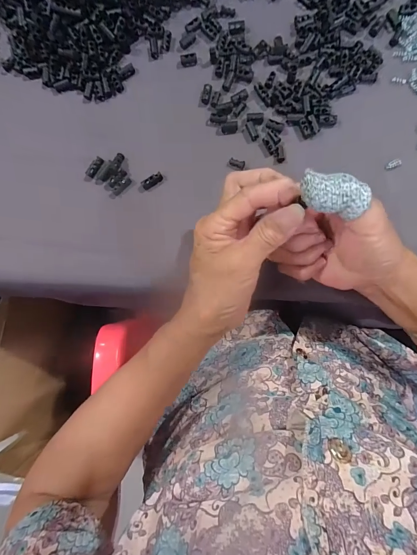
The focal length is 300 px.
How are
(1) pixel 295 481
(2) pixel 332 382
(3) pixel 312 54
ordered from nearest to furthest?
(1) pixel 295 481 < (2) pixel 332 382 < (3) pixel 312 54

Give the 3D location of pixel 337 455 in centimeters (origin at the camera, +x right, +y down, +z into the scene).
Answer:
(8.1, 11.1, 18.5)

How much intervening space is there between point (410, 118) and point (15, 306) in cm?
66.4

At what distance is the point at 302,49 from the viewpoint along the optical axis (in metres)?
0.321

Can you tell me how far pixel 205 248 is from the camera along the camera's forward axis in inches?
8.56

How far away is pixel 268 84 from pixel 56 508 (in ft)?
1.451

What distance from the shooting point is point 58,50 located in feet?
1.105

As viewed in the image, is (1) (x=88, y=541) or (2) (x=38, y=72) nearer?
(1) (x=88, y=541)

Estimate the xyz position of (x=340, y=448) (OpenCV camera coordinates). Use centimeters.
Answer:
(8.4, 10.9, 18.9)

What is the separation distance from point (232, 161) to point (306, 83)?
114 millimetres

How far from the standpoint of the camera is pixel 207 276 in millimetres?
215

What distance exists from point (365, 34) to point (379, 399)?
376 mm

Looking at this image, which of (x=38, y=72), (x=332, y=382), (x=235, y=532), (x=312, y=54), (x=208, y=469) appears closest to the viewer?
(x=235, y=532)

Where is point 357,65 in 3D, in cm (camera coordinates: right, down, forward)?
(15.6, -22.2, 31.1)

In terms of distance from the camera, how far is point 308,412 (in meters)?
0.208

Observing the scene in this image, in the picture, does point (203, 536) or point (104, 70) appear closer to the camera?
point (203, 536)

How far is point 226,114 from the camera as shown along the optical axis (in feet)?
1.049

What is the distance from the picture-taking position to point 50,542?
0.207m

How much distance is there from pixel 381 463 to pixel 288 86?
0.345 metres

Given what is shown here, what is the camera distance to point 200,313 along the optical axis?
21.9 cm

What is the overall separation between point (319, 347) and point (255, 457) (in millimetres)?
148

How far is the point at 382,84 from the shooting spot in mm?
312

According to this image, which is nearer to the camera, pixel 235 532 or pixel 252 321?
pixel 235 532
